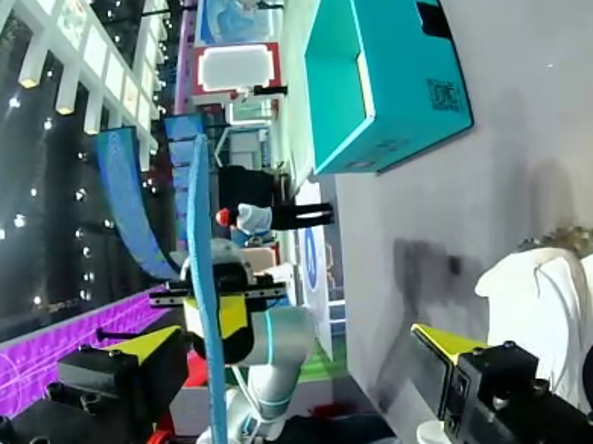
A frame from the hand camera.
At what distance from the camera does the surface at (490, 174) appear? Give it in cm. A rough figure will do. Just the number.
33
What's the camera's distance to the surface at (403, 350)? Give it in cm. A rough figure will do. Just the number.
60
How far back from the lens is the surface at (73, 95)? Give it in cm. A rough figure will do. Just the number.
570
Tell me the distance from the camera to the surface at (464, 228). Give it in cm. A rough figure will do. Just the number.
40
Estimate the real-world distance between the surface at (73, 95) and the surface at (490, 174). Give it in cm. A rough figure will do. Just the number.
808
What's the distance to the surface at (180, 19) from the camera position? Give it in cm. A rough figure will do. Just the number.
749
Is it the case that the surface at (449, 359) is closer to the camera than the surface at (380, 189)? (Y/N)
Y
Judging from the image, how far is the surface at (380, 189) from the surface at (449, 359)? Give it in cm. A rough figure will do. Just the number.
64
